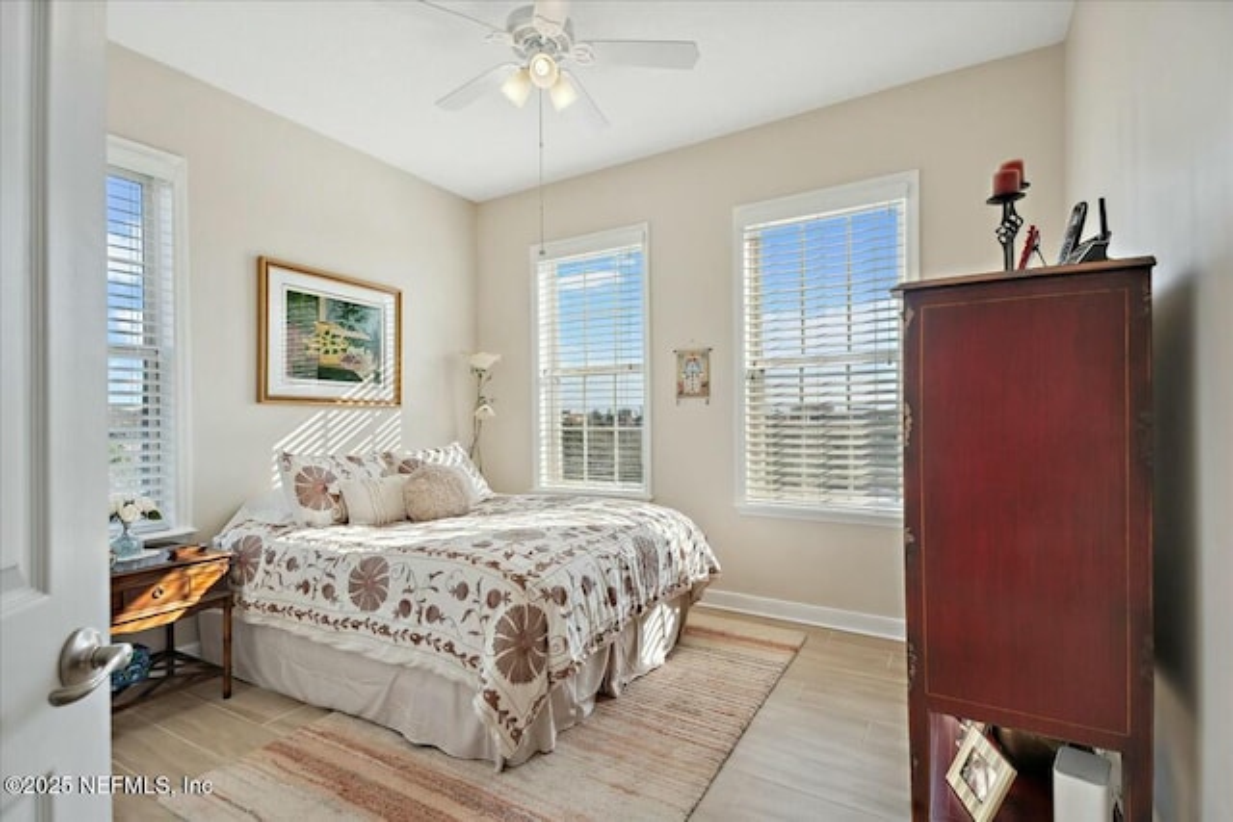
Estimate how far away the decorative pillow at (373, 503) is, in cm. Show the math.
Endpoints: (341, 499), (404, 499)
Physical size: about 32.7 cm
Size in pixels = 404 - 341 = 63 px
Focal length: about 570 px
Distance from the camera = focal length * physical size / size in pixels = 570 * 32.7 / 63 = 295.9 cm
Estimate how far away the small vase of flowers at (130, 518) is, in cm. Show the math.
Endpoints: (135, 495), (135, 557)
Physical size: about 24.9 cm
Size in pixels = 557 - 495 = 62 px
Distance from the camera = focal length * physical size / size in pixels = 570 * 24.9 / 62 = 228.9 cm
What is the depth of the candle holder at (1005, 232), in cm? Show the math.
Endpoints: (1005, 195), (1006, 271)
Physical size: about 21.5 cm
Size in pixels = sqrt((1006 - 1005)^2 + (271 - 195)^2) = 76 px
Distance from the camera = focal length * physical size / size in pixels = 570 * 21.5 / 76 = 161.2 cm
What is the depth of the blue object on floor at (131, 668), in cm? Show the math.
Endpoints: (146, 645), (113, 696)
Physical size: about 25.9 cm
Size in pixels = sqrt((146 - 113)^2 + (696 - 645)^2) = 61 px
Distance from the camera = focal length * physical size / size in pixels = 570 * 25.9 / 61 = 242.0 cm
